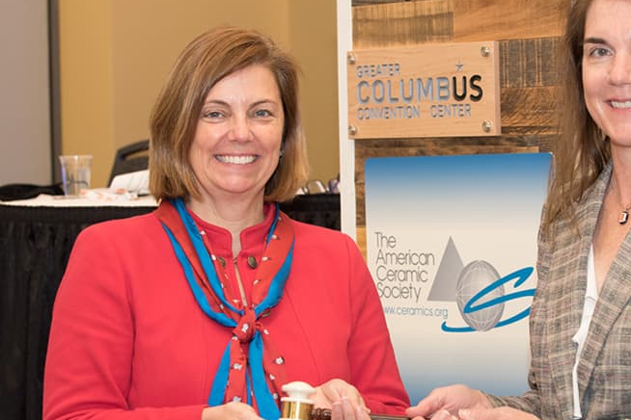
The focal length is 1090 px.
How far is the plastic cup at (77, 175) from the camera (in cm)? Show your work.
Endpoints: (75, 154), (75, 196)
Actual size: about 15.7 cm
Size in pixels = 196 - 154 = 42 px
Depth = focal length * actual size / size in pixels = 1090 * 15.7 / 42 = 407.5 cm
